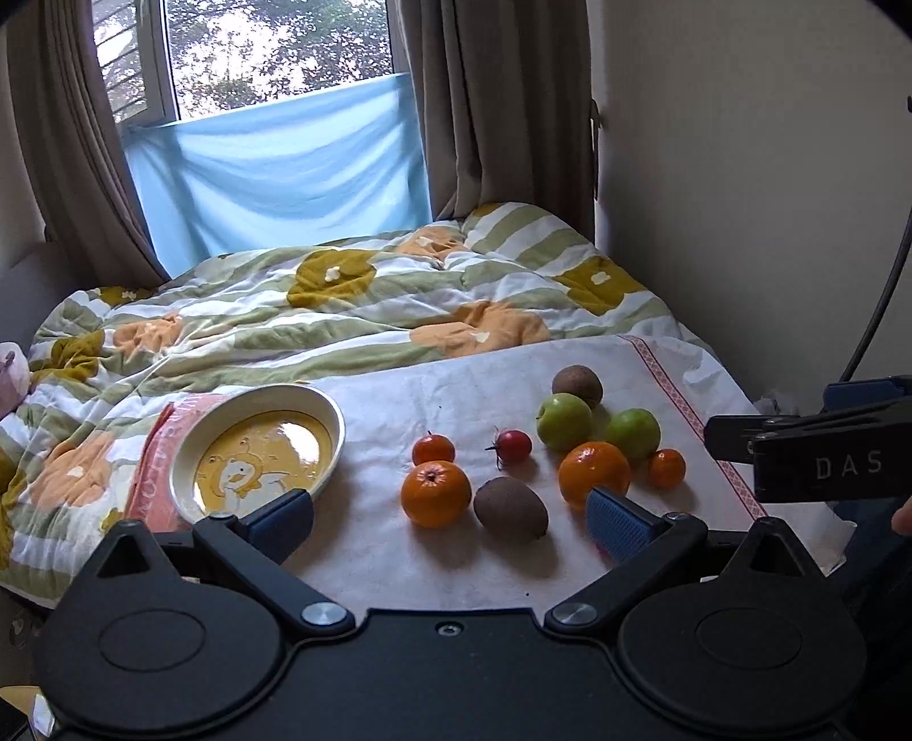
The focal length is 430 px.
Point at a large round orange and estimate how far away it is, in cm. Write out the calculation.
Pixel: (435, 495)
Edge pixels: (400, 494), (471, 494)
Apparent span = 471 - 400 = 71 px
Physical span ~ 5.7 cm
Distance from the camera = focal length * physical span / apparent span = 430 * 5.7 / 71 = 34.5 cm
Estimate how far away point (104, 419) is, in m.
0.785
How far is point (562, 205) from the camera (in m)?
1.447
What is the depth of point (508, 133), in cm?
117.0
